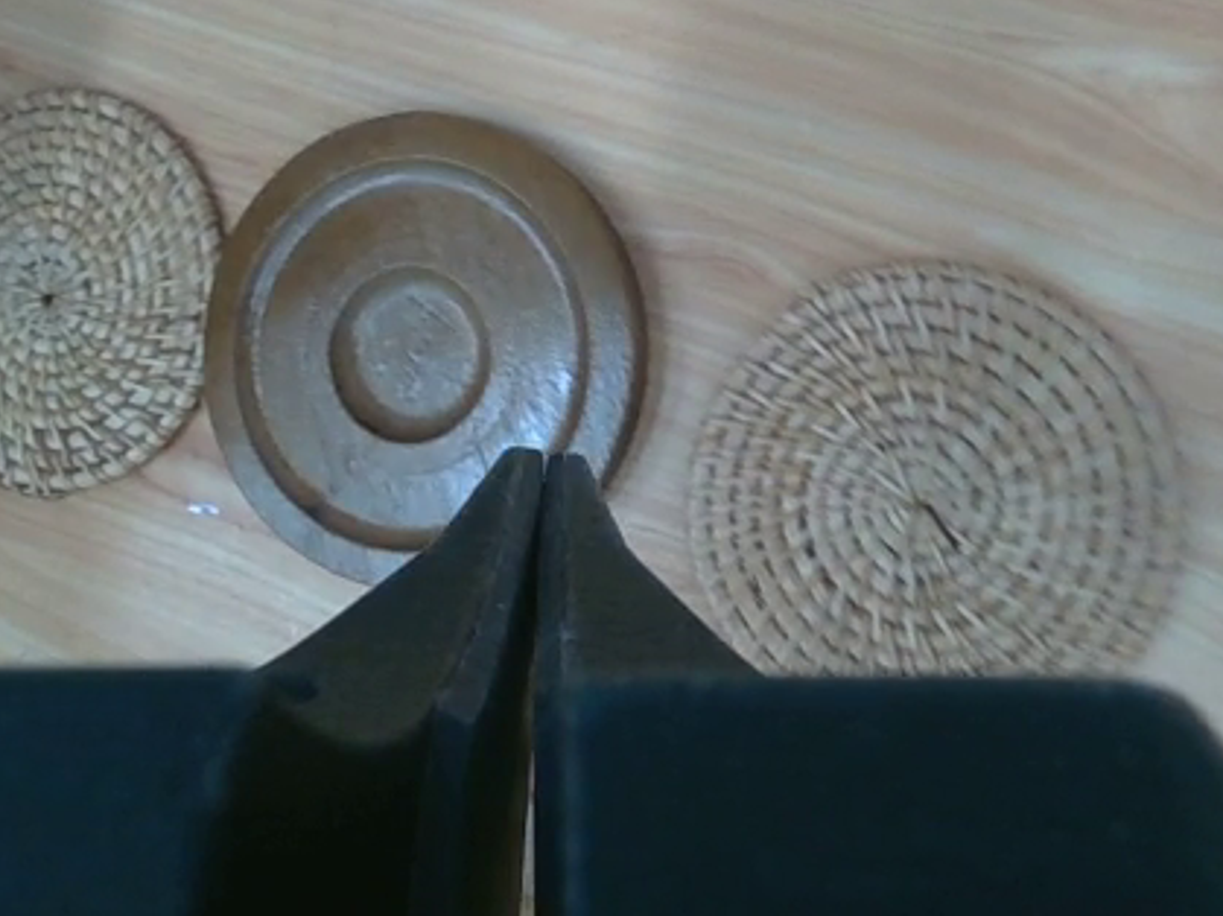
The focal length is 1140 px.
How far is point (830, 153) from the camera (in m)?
0.243
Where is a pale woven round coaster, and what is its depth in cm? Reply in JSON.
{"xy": [59, 234], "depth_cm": 29.7}
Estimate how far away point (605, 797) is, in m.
0.031
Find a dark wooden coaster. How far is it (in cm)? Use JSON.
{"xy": [421, 293], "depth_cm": 26.3}
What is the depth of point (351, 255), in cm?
26.7
